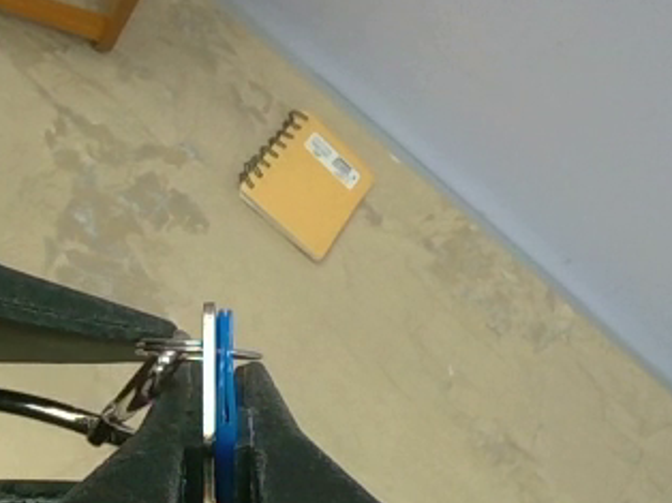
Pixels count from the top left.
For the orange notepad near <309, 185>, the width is 3.3in.
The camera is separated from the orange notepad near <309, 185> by 24.9in.
